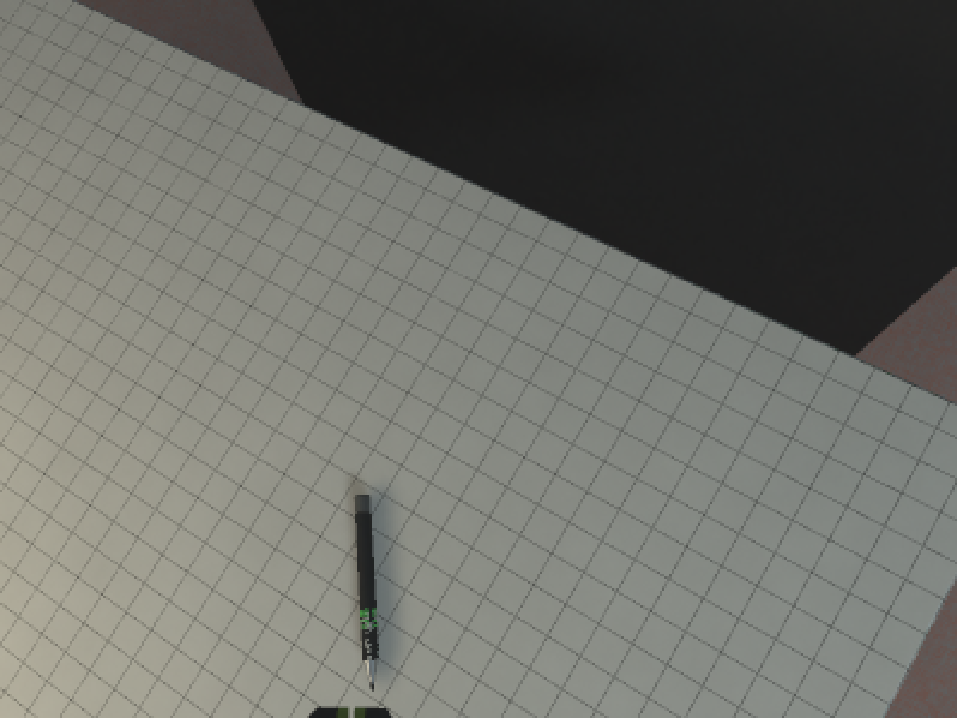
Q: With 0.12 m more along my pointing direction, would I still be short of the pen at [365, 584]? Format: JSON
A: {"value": true}
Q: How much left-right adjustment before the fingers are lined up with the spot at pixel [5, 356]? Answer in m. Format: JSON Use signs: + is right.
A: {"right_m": -0.233}
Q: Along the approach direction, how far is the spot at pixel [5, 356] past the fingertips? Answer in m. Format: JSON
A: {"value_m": 0.340}
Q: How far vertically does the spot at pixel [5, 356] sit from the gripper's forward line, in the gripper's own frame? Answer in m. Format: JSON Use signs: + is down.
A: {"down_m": -0.005}
